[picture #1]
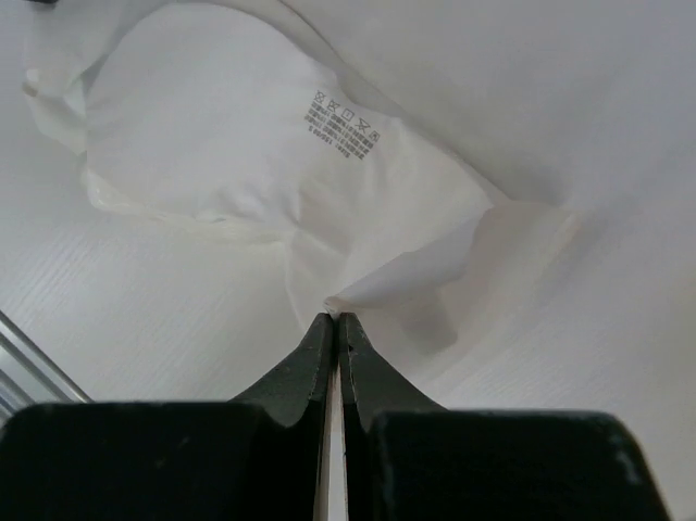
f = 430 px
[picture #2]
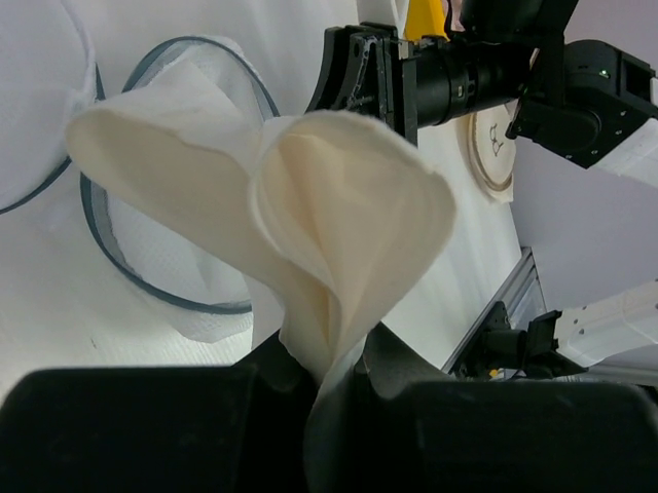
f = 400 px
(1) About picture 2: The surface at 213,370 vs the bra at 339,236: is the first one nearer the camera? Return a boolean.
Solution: true
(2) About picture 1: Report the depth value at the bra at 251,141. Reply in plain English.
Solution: Close to 24.8cm.
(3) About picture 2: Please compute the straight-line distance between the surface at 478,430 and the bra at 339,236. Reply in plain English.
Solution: About 5.4cm, straight-line.
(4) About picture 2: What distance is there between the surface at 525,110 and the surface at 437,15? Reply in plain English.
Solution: That's roughly 32.2cm.
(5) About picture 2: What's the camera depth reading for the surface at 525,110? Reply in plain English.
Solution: That's 28.0cm.
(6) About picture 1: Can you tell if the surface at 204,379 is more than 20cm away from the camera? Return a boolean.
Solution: true
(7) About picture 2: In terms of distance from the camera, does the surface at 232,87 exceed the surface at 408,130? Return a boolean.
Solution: true
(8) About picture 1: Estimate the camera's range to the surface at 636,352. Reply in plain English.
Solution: It's roughly 24.3cm from the lens.
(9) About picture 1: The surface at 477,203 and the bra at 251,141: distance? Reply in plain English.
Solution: It comes to 13.4cm.
